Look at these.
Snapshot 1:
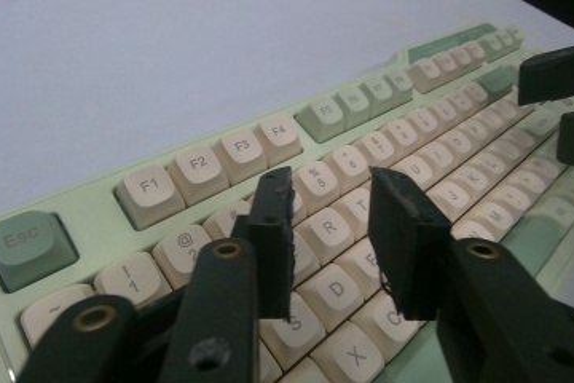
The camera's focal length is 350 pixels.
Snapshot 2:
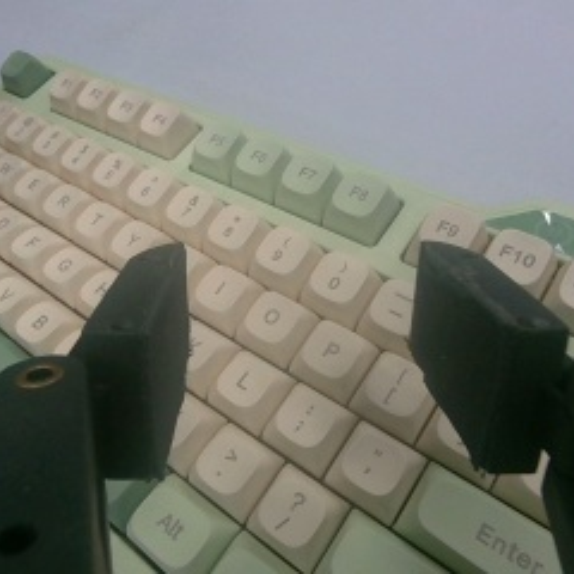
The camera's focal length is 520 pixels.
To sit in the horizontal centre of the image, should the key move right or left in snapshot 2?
left
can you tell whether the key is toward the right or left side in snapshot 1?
left
